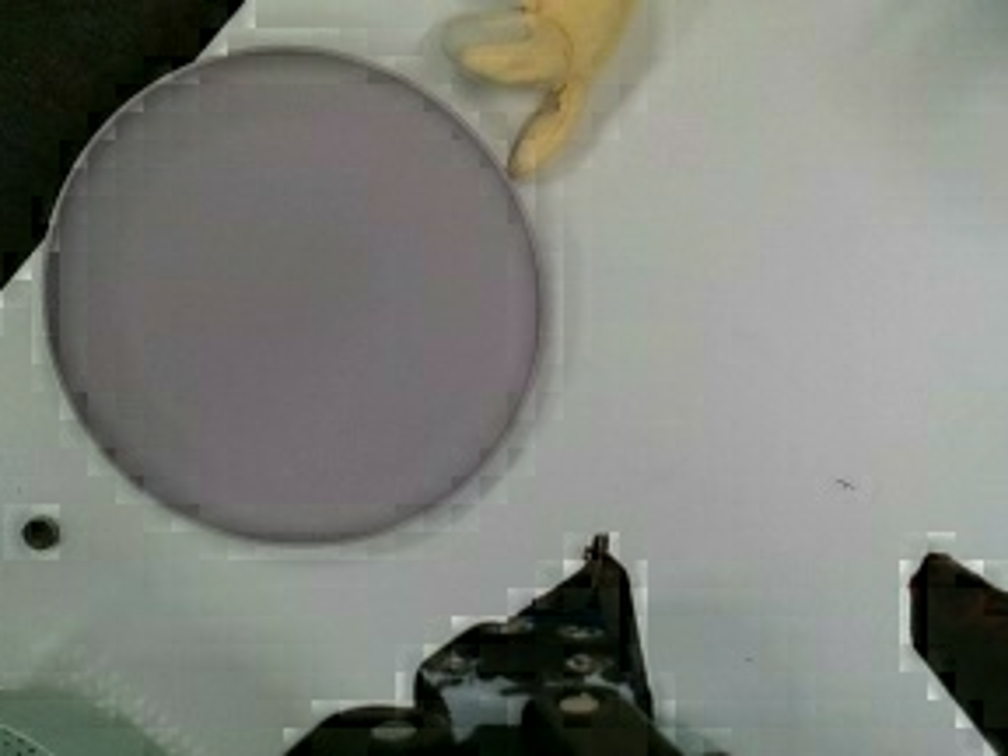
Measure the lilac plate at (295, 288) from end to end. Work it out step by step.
Actual span ≈ 21.0 cm
Opposite edges: (47, 295), (540, 295)
Apparent span = 540 − 47 = 493 px
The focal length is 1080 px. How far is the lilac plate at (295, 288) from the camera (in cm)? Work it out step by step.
Distance from the camera = focal length × actual span ÷ apparent span = 1080 × 21.0 ÷ 493 = 46.0 cm
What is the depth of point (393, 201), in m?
0.475
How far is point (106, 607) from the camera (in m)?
0.498
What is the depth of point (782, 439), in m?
0.507
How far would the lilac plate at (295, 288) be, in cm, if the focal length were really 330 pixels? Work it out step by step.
Distance from the camera = focal length × actual span ÷ apparent span = 330 × 21.0 ÷ 493 = 14.1 cm
